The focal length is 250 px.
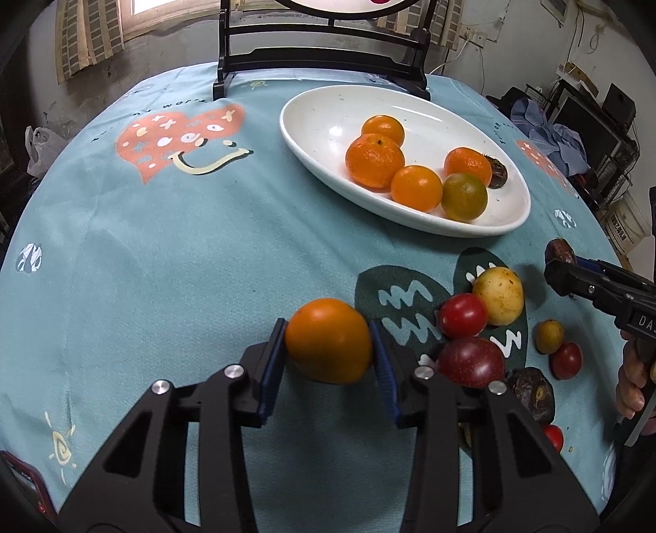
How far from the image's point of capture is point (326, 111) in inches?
9.86

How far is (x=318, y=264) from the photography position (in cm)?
14.8

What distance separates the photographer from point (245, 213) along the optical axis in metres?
0.163

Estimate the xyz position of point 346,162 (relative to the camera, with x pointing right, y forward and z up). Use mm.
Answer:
(14, 178, 73)

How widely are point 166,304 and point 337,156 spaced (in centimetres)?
17.9

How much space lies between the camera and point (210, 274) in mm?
136

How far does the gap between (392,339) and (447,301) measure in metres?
0.054

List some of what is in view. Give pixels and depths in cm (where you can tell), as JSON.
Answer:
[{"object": "orange", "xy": [329, 340], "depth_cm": 9.7}, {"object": "dark red fruit", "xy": [472, 362], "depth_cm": 9.5}, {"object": "teal tablecloth", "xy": [164, 254], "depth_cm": 13.7}, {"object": "small olive fruit", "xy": [550, 336]}]

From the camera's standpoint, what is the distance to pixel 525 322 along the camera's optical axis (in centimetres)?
14.8

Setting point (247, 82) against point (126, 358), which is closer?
point (126, 358)

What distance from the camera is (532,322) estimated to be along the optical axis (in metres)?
0.148

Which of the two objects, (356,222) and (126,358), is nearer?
(126,358)

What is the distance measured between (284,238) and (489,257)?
16.0cm

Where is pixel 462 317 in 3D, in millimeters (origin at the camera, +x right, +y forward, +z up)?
(73, 121, -32)

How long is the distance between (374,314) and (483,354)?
6.2 centimetres

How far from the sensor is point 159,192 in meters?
0.163

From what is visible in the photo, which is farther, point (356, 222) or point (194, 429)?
point (356, 222)

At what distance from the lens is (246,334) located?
12.2cm
